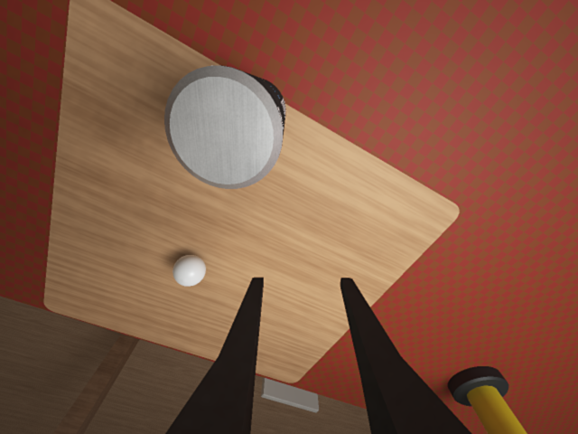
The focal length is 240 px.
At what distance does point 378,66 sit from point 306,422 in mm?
2590

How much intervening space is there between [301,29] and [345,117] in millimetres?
79

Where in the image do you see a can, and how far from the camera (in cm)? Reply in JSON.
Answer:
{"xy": [225, 126], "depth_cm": 10.4}

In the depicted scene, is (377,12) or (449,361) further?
(449,361)

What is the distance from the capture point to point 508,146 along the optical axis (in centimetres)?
24.0

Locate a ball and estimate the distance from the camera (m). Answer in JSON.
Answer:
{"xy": [189, 270], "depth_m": 0.273}

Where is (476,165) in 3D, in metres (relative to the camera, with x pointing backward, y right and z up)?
(-0.249, 0.192, 0.053)

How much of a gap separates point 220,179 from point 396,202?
0.215 m

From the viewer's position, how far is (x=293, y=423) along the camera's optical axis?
2.032m

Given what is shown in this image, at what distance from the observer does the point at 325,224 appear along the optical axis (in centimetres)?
28.2

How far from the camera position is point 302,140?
23.7 cm

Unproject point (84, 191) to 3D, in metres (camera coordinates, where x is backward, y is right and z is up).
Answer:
(-0.262, -0.221, 0.028)

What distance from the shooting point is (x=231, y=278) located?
1.051ft

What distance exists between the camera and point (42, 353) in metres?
1.586

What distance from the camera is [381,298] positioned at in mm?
338

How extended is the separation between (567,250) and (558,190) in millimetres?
94

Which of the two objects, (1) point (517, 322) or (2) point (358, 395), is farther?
(2) point (358, 395)

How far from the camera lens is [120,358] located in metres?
1.163

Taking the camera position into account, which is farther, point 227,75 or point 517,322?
point 517,322
